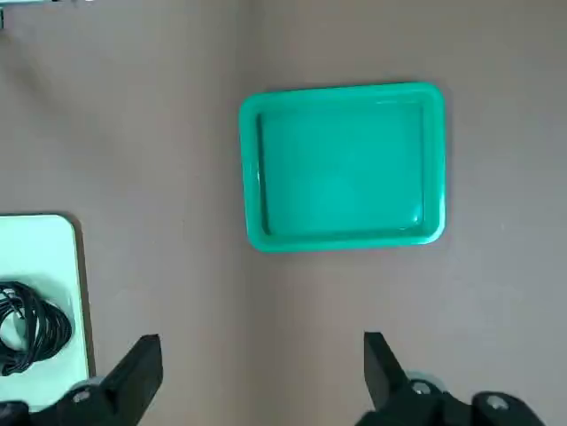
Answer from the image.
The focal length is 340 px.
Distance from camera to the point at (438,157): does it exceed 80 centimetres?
no
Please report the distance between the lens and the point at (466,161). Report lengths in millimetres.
584
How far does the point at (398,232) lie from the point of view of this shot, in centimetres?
59.3
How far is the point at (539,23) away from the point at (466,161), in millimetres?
244
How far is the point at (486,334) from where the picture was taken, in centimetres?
61.5
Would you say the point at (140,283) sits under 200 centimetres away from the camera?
yes
